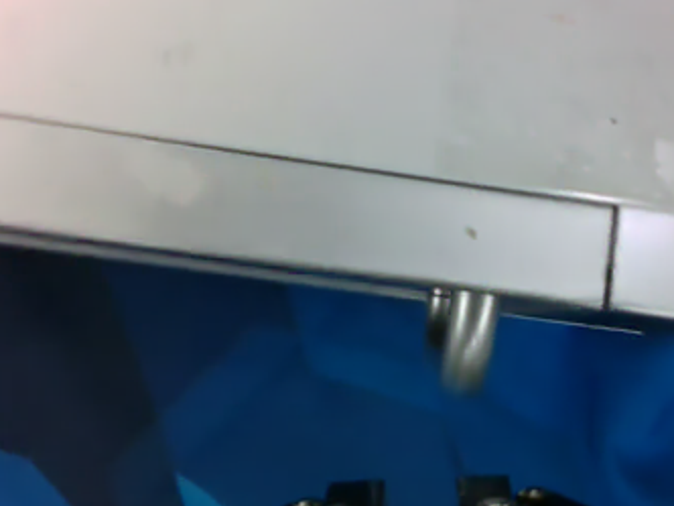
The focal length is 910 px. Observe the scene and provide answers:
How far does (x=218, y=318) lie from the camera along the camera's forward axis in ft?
1.565

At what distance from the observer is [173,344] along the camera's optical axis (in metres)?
0.477

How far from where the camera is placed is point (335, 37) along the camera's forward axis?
0.211 m

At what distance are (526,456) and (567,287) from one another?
0.915 ft

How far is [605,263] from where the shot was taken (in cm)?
20.7

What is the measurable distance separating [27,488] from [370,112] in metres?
0.345

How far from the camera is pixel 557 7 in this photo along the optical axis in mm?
209

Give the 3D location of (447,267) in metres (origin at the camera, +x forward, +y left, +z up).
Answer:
(0.209, -0.025, -0.003)

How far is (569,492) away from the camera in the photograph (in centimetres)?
46.2

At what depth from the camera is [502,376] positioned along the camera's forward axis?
469mm

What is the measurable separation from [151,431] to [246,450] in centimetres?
4.9

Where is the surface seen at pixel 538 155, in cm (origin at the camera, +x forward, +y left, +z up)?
(20.8, -4.6, 2.3)

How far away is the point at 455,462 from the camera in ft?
1.532

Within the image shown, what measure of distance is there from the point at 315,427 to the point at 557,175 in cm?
29.1

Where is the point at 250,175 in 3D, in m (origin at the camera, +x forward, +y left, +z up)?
(0.211, 0.019, 0.018)

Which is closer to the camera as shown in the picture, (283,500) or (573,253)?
(573,253)

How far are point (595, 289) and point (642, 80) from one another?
5.0 cm

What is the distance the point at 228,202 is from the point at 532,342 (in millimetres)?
292

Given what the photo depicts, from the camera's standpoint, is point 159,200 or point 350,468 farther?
point 350,468

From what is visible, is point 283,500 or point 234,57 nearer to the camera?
point 234,57

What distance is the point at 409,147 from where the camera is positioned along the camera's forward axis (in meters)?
0.210
